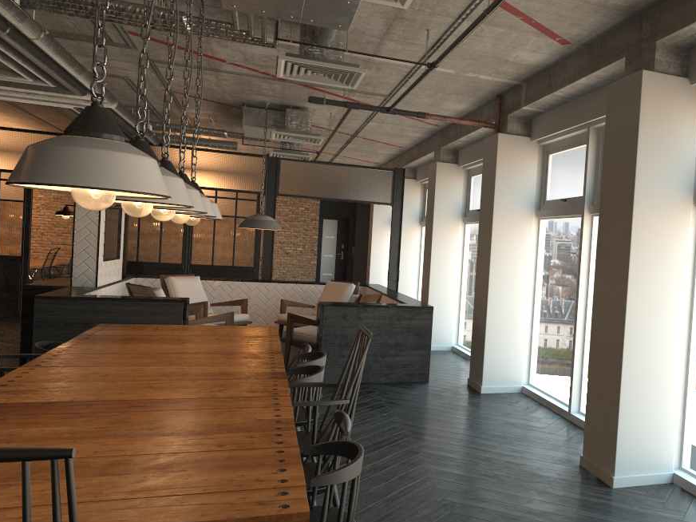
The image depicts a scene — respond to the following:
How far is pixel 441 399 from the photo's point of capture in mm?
6431

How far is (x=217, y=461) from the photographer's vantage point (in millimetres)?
2164

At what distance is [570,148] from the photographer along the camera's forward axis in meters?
6.12

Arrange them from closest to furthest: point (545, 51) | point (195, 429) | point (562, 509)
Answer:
point (195, 429), point (562, 509), point (545, 51)

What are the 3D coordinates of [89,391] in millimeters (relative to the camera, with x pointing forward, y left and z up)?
(3124, 1001, -535)

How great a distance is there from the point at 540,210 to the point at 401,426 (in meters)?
2.75

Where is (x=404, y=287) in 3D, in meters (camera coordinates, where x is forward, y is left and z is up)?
(12.27, -1.02, -0.48)

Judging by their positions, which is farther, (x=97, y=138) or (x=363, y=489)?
(x=363, y=489)

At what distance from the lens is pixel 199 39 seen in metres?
4.65

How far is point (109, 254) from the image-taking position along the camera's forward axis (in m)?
8.61

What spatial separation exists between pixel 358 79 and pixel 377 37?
45 cm

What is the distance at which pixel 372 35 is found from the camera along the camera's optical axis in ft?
17.8

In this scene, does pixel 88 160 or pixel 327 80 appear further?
pixel 327 80

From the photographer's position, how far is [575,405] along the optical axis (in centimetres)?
558

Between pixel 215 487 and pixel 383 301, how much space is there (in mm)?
7099

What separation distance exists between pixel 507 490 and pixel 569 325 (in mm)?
2363

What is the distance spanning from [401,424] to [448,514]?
74.8 inches

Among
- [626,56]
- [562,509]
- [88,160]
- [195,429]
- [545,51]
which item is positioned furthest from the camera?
[545,51]

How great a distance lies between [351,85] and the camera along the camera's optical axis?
5591 mm

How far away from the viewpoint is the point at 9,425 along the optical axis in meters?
2.62

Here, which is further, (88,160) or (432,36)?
(432,36)

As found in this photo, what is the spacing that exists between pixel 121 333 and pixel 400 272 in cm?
775

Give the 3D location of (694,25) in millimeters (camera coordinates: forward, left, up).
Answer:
(3539, -1980, 1398)
